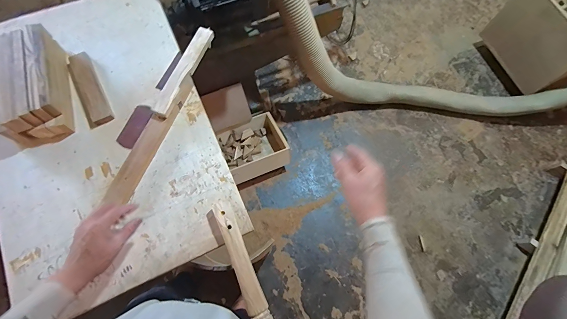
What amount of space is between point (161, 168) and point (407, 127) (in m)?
1.619

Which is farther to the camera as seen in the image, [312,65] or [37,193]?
[312,65]

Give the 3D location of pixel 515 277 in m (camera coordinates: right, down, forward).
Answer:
(1.277, 0.648, 1.564)

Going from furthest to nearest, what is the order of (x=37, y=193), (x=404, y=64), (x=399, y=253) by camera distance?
1. (x=404, y=64)
2. (x=37, y=193)
3. (x=399, y=253)

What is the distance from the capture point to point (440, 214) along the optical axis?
1662 millimetres

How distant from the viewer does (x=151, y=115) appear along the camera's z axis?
715 millimetres

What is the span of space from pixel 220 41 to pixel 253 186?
0.788m

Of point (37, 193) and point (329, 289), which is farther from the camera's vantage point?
point (329, 289)

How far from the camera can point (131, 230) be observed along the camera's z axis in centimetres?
57.8

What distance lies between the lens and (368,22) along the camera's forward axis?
2.147m

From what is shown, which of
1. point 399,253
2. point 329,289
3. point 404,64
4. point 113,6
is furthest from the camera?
point 404,64

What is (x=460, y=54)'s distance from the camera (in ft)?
7.016

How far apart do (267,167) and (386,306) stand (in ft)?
3.958

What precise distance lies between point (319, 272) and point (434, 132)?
117.0 centimetres

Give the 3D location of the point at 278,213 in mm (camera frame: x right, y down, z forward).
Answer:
(-28, 301, 1599)

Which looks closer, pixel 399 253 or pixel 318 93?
pixel 399 253

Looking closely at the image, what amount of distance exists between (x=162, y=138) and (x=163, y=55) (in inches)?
10.30

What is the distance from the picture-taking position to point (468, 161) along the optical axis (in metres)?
1.806

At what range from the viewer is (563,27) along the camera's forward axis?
162.7 cm

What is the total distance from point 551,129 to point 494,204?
2.519 feet

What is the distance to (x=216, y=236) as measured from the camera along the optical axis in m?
0.644

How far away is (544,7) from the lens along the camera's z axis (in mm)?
1690

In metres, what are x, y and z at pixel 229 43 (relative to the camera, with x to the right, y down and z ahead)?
(-0.239, -0.520, 1.269)
